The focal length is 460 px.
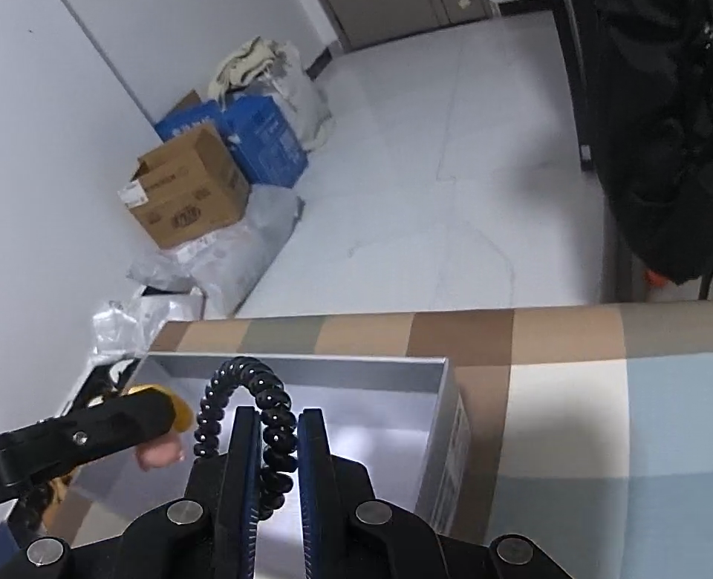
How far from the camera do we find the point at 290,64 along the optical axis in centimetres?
138.9

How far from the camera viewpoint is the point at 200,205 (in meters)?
1.068

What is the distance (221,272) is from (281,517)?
866 mm

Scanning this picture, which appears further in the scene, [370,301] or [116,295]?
[116,295]

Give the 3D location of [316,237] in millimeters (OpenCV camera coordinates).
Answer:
(-101, -131, 1158)

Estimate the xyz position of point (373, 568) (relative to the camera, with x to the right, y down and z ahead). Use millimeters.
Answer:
(5, 47, 68)

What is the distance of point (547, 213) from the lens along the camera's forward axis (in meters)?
0.916

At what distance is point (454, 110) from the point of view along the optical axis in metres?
1.380

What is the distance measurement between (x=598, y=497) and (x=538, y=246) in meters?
0.765

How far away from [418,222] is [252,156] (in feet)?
1.676

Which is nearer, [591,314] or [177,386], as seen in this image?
[591,314]

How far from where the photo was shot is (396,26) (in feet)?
7.002

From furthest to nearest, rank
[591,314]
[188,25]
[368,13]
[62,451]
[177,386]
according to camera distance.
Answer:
[368,13] > [188,25] > [177,386] > [591,314] > [62,451]

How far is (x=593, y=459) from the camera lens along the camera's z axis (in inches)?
7.07

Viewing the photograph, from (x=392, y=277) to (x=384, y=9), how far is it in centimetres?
182.2

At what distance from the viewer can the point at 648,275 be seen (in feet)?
2.222

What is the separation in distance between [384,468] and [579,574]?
0.111m

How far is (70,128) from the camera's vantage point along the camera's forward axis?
95.9 cm

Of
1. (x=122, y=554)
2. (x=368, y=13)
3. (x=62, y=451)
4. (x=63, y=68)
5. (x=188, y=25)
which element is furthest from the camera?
(x=368, y=13)

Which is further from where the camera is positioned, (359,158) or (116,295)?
(359,158)

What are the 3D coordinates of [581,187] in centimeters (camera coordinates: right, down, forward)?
(51.2, -22.7, 92.7)

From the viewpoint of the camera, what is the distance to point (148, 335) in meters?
1.003

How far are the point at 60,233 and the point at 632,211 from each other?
3.719 ft
